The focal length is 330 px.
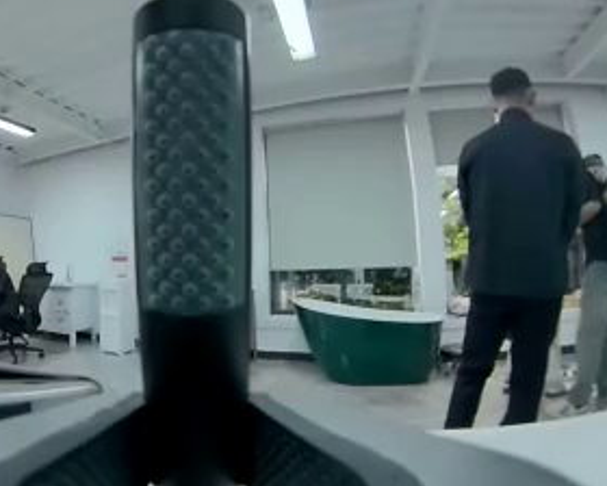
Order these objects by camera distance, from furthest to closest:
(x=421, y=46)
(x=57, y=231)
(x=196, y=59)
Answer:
(x=57, y=231) → (x=421, y=46) → (x=196, y=59)

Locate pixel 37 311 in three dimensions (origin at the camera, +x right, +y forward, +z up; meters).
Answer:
(-2.612, 2.545, -0.744)

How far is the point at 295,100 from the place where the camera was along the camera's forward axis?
124.91 inches

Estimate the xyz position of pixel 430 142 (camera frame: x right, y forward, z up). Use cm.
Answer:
(129.8, 328.2, 98.1)

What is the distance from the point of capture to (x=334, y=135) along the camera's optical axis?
3431 mm

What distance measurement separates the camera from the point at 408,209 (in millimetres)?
3384

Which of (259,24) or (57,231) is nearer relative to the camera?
(259,24)

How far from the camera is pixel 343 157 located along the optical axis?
342.3cm

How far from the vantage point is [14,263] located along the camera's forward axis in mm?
3289

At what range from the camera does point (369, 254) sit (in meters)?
3.409

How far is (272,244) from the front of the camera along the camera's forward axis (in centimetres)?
344.3

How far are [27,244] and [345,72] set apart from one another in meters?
4.648

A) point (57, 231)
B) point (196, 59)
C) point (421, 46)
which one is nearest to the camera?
point (196, 59)

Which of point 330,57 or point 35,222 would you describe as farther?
point 35,222

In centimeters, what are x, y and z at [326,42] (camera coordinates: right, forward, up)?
(27.1, 259.7, 169.3)

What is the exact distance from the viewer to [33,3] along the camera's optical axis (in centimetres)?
137.5

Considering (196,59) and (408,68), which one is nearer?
(196,59)

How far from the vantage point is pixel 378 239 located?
340.0 cm

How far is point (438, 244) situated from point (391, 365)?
4.408 ft

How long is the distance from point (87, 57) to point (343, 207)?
110.63 inches

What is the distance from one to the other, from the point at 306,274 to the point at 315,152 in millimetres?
1267

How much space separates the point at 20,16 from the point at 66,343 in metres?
3.402

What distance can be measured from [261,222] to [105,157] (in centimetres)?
221.3
